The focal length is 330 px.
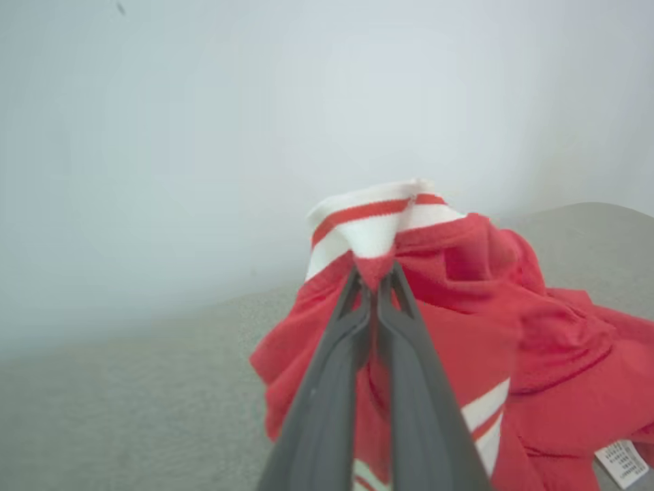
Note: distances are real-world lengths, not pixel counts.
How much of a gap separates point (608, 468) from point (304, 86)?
45.7 cm

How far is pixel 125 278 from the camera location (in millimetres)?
445

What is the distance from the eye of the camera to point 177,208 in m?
0.428

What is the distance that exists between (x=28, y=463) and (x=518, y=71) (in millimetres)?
693

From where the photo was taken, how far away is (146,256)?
44.2 centimetres

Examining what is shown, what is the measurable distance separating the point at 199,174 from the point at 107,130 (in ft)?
0.316

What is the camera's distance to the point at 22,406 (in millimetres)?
247

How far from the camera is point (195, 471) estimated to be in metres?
0.195

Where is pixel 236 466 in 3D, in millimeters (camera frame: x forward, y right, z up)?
(196, -54, -131)

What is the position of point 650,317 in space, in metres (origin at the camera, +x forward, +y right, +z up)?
(0.294, 0.338, -0.075)

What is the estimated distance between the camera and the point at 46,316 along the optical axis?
435 mm

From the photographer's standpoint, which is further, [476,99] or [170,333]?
[476,99]

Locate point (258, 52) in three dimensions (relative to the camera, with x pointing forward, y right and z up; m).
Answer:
(0.382, -0.074, 0.213)

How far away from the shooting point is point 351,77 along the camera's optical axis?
423 millimetres

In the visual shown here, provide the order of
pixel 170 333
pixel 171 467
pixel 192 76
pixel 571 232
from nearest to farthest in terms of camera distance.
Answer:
pixel 171 467, pixel 170 333, pixel 192 76, pixel 571 232

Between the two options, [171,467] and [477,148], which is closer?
[171,467]

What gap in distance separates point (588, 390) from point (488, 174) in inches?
17.08

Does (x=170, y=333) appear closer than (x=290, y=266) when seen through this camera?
Yes

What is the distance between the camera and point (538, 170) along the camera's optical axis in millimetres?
591

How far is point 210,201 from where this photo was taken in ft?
1.428

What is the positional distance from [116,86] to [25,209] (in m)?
0.165

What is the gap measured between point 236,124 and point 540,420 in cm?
41.3

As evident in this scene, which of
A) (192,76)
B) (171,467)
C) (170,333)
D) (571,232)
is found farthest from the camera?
(571,232)
